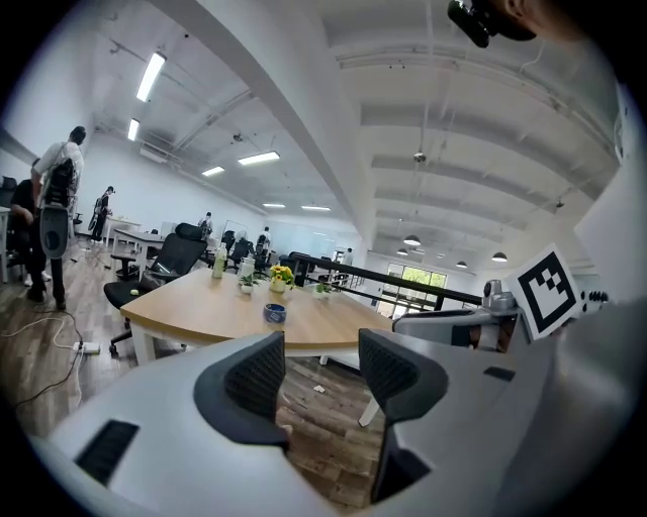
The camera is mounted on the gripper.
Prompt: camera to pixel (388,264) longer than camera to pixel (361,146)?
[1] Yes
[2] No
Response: 1

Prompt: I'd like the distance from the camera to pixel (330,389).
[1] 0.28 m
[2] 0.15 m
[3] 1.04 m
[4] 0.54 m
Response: 3

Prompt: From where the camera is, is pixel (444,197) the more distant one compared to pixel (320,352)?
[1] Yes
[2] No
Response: 1

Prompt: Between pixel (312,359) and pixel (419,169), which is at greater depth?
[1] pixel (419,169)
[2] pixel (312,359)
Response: 1

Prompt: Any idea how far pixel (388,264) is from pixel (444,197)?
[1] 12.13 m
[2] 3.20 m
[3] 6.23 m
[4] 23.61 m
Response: 2

